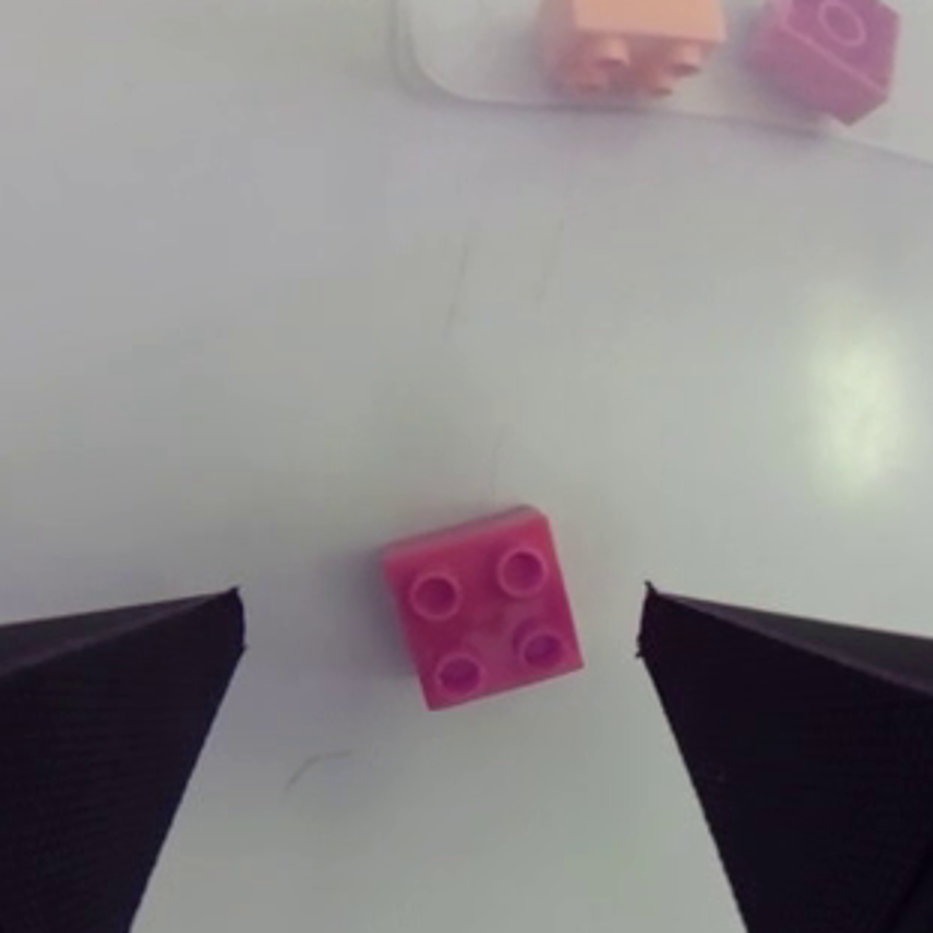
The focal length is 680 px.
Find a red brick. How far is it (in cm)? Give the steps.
Location: (484, 604)
Edges: (399, 630), (563, 584)
Span in the image = √((563 - 399)² + (630 - 584)²) = 170 px
Actual span ≈ 3.3 cm
Depth = focal length × actual span / span in the image = 680 × 3.3 / 170 = 13.2 cm
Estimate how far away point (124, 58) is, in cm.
13.8
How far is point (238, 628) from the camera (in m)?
0.118
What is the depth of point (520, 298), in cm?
14.2
